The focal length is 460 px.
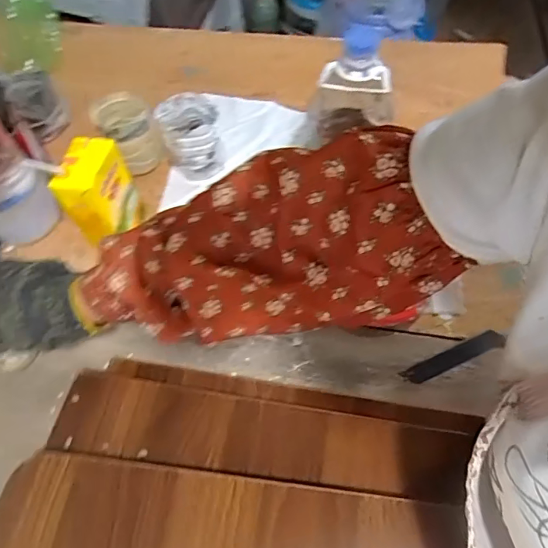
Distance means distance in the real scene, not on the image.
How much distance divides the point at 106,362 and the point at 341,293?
0.866ft

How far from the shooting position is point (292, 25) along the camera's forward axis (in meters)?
1.871

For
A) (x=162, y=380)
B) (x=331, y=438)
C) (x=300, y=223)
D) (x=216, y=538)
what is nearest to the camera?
(x=300, y=223)

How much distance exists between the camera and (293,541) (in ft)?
1.017

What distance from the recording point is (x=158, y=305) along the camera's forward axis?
0.326 m

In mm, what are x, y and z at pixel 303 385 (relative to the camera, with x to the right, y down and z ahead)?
(26, 99, 411)

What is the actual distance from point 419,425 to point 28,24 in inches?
28.53

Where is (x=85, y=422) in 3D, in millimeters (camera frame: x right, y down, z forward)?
(-153, 120, 374)

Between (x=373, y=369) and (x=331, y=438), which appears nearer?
(x=331, y=438)

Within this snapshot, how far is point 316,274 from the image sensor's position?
11.03 inches

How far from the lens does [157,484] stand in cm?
33.2

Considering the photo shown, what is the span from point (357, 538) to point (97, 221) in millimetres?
348

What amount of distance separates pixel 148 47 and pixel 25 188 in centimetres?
33.2

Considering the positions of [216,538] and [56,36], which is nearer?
[216,538]

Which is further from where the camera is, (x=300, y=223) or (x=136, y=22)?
(x=136, y=22)

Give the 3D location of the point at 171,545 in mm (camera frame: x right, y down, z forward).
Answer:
(-70, 184, 312)

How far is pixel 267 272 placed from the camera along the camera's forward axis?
0.954ft

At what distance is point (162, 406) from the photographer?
14.83 inches

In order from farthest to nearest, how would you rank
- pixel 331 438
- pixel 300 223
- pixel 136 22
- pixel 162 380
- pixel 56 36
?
pixel 136 22, pixel 56 36, pixel 162 380, pixel 331 438, pixel 300 223

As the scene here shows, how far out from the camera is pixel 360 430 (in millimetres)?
363

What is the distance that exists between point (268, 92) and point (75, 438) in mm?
512

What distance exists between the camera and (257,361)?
1.400 feet

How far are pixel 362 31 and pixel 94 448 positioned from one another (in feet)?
4.045
